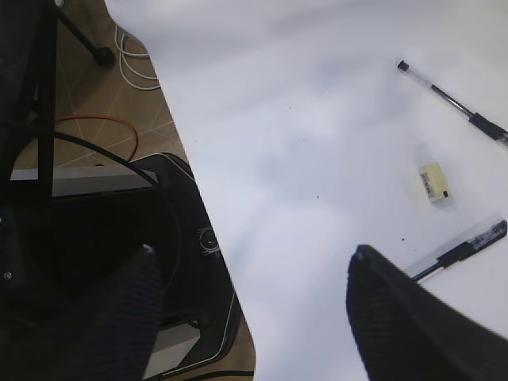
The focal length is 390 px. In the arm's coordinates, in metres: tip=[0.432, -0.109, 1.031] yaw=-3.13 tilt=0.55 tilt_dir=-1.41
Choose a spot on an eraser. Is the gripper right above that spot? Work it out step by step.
Eraser: at (435, 182)
Going straight down, the gripper lands at: (270, 233)
Offset right in the image ≈ 0.143 m
Offset up in the image ≈ 0.044 m
Image right, in the arm's axes = (cos(yaw), sin(yaw)) = (cos(-3.13), sin(-3.13)) = (-1.000, -0.012)
Image up, in the arm's axes = (-sin(yaw), cos(yaw)) = (0.012, -1.000)
Move = offset right × image right + offset up × image up = 0.143 × (-1.000, -0.012) + 0.044 × (0.012, -1.000) = (-0.142, -0.046) m
New position = tip + move = (0.432, -0.109) + (-0.142, -0.046) = (0.290, -0.155) m
Distance to move = √((-0.142)² + (-0.046)²) = 0.149 m
Lined up (within 0.02 m)? 0.149 ≥ 0.02, so no
